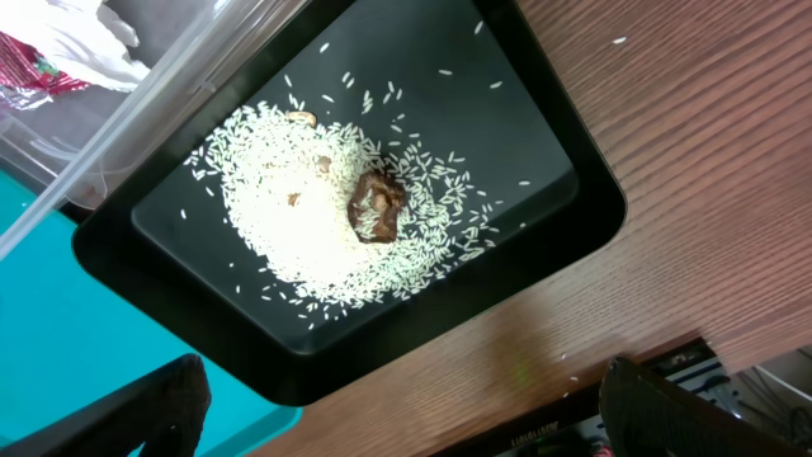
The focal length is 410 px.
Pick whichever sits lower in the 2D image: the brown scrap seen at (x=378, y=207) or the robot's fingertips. The robot's fingertips.
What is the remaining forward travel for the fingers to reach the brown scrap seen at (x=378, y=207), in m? About 0.146 m.
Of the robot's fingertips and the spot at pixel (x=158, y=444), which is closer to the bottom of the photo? The spot at pixel (x=158, y=444).
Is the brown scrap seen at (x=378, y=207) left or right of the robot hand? Left.
